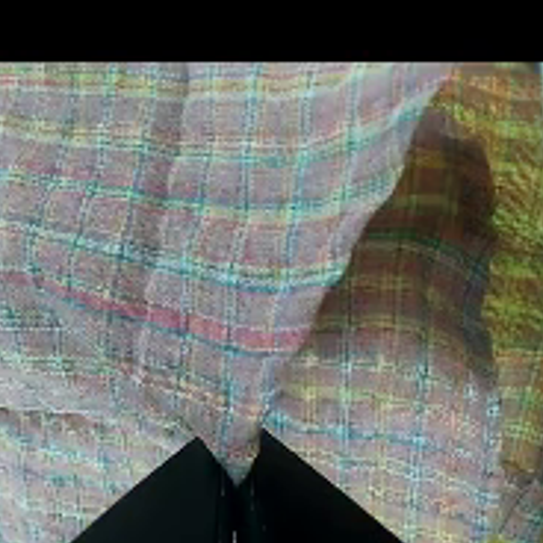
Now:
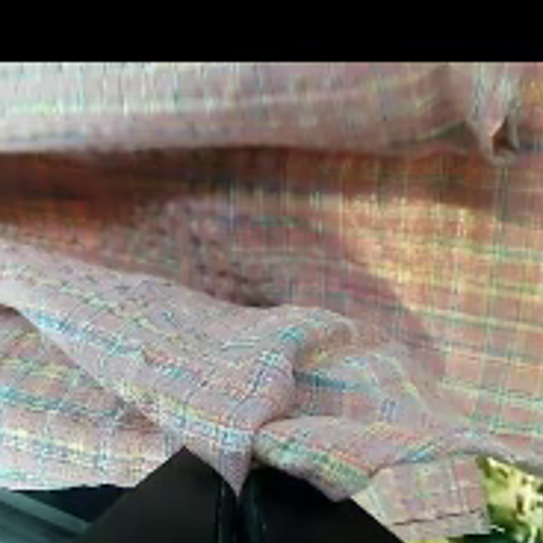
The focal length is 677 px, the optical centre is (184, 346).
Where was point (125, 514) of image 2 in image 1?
on the gripper
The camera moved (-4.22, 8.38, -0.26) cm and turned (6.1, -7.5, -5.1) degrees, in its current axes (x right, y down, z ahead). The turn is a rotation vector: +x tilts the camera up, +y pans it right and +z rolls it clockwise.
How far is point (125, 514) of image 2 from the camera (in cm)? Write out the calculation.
Match in image 1: it moves with the camera, so can't triangulate
Depth ≈ 11.6 cm
